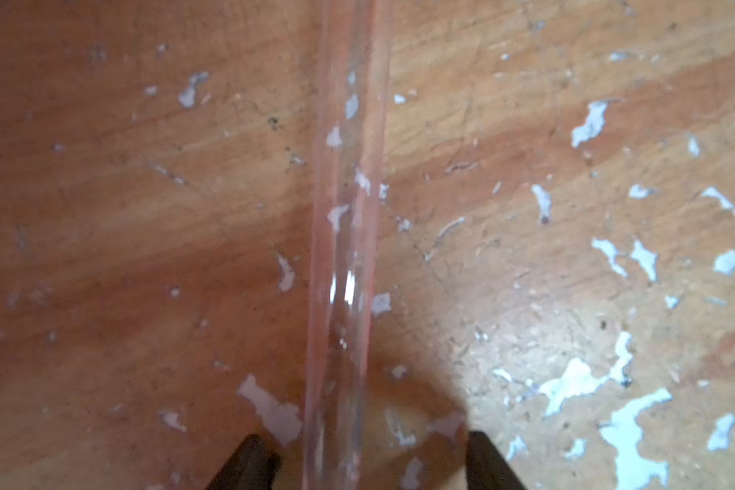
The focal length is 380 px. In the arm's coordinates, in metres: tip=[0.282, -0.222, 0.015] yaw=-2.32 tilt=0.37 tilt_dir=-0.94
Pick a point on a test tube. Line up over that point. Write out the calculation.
Test tube: pixel (355, 33)
Where the gripper would land: (363, 447)
Gap right in the image ≈ -0.001 m
Gap up in the image ≈ 0.093 m
Image right, in the arm's axes = (cos(yaw), sin(yaw)) = (cos(-2.32), sin(-2.32)) = (-0.681, -0.732)
Image up, in the arm's axes = (-sin(yaw), cos(yaw)) = (0.732, -0.681)
Move = gap right × image right + gap up × image up = -0.001 × (-0.681, -0.732) + 0.093 × (0.732, -0.681) = (0.069, -0.063) m
Target = tip + move = (0.282, -0.222) + (0.069, -0.063) = (0.351, -0.285) m
Length of the move = √(0.069² + (-0.063)²) = 0.093 m
Lined up already (within 0.02 m)? 0.093 ≥ 0.02, so no
